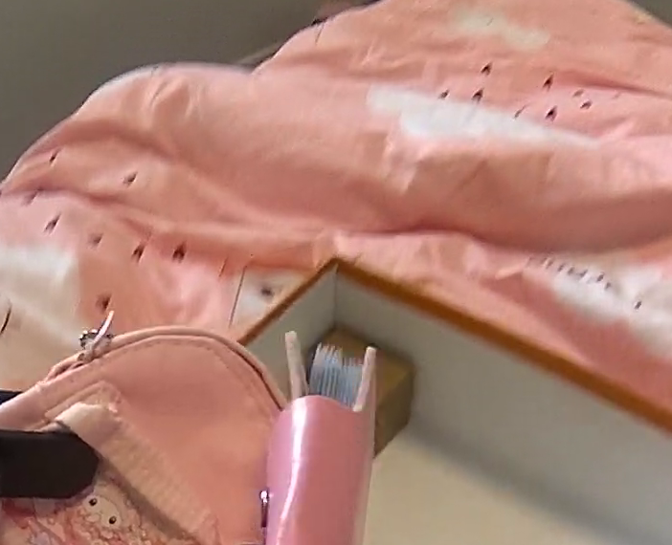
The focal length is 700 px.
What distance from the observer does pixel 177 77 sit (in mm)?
664

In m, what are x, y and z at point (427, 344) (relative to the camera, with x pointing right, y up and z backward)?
(0.056, -0.043, -0.435)

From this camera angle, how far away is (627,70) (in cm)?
83.9

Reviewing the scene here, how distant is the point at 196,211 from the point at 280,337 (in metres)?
0.213

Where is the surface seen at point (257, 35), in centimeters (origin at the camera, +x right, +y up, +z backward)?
(-20.9, 66.7, -192.5)

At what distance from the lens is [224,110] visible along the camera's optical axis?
63.6 cm

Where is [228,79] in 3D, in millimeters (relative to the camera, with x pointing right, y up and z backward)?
(-100, 186, -666)

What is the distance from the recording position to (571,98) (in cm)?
74.5

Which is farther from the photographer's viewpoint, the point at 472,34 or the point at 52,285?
the point at 472,34

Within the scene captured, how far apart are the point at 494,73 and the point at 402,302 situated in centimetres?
48.8

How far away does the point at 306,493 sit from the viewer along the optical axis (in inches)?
5.01

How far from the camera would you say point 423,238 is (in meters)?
0.581

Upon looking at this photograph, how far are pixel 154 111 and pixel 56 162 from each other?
102mm

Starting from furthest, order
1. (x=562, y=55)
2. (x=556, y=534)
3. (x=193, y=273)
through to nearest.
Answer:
(x=562, y=55), (x=193, y=273), (x=556, y=534)

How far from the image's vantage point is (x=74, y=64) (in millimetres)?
1517

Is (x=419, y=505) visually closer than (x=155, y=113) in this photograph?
Yes

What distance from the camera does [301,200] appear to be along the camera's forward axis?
604 mm

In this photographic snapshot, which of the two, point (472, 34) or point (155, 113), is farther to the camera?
point (472, 34)

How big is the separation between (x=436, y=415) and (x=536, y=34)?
64.5 cm

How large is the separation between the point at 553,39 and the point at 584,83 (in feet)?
0.423

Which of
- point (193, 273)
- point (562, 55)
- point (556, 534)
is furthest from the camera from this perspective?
point (562, 55)

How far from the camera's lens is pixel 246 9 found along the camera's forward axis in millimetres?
1846

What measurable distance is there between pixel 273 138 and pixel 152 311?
0.192 m
